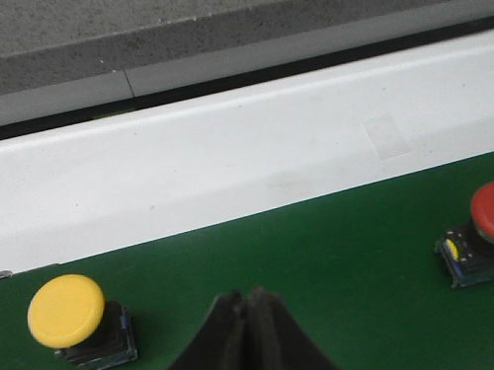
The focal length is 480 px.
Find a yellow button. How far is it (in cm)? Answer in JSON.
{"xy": [65, 310], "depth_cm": 23.6}
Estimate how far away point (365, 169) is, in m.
0.43
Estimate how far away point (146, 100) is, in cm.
48.9
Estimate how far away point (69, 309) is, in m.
0.24
